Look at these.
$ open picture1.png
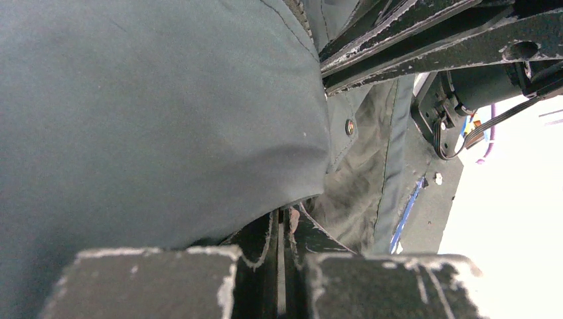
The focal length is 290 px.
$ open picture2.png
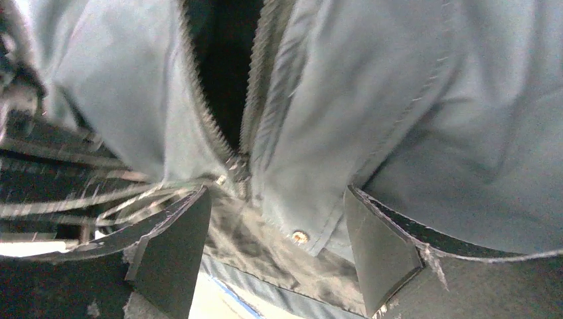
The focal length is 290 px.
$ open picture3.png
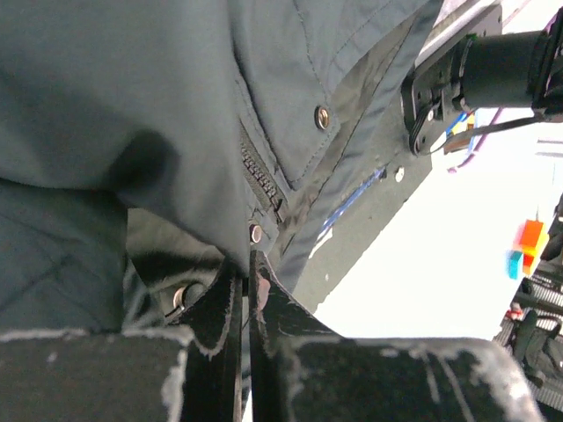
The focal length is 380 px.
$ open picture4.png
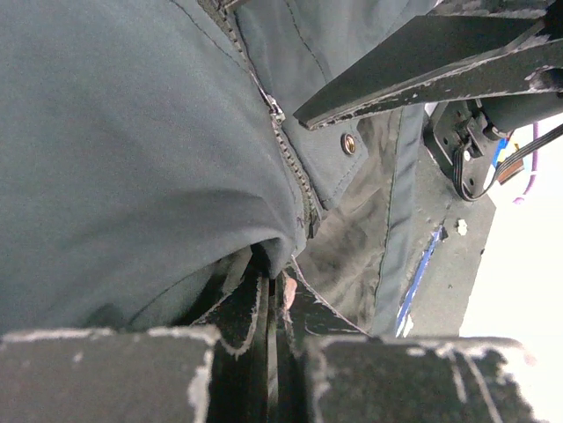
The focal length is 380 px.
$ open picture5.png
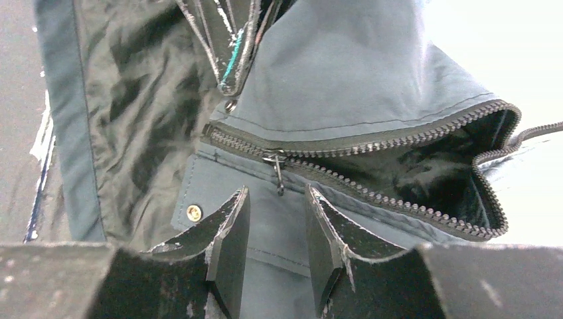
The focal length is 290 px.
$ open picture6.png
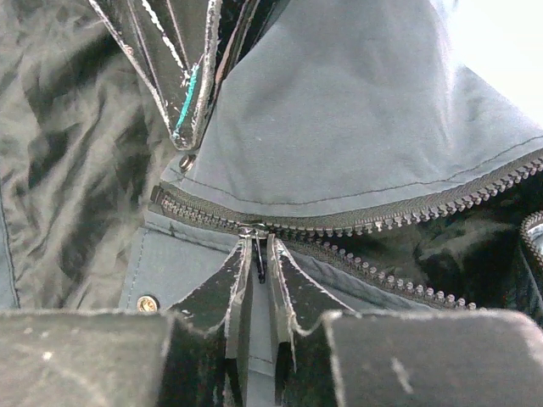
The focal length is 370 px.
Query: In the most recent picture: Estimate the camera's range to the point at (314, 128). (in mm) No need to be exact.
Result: 136 millimeters
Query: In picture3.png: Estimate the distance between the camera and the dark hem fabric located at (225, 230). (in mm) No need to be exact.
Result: 142 millimeters
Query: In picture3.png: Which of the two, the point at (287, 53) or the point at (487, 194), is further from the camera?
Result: The point at (487, 194)
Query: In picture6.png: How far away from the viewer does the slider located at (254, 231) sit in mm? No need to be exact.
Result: 143 millimeters
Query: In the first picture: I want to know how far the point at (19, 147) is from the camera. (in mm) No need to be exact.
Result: 64 millimeters
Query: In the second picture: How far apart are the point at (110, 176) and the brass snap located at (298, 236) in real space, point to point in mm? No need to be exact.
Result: 117 millimeters
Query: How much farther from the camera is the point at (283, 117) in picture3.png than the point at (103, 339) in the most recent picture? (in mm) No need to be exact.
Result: 163 millimeters
